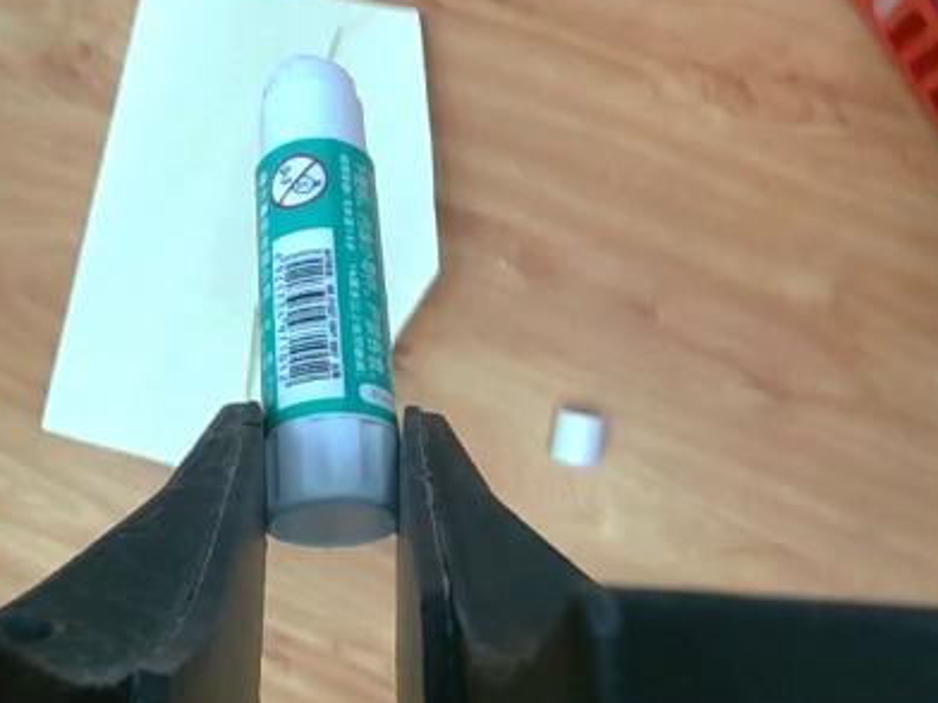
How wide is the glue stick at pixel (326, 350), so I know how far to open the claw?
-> 1.8 centimeters.
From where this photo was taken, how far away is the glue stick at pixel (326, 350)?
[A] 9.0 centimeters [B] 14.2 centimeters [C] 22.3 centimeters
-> B
